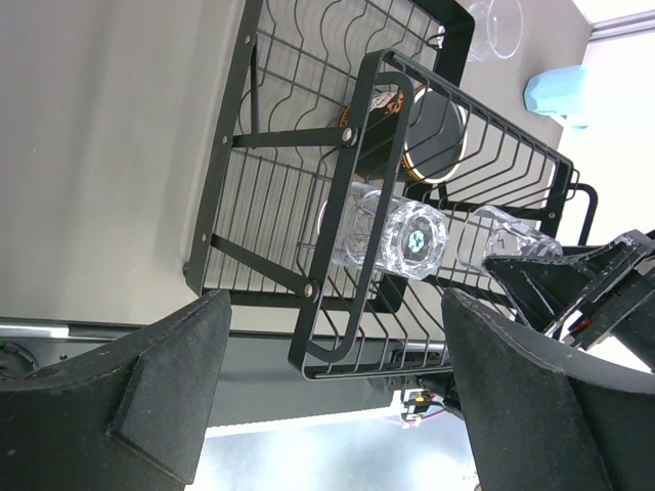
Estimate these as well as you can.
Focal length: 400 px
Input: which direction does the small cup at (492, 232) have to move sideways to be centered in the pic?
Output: left
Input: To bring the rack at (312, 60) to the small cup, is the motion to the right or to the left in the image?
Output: right
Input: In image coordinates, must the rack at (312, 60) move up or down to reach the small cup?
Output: down
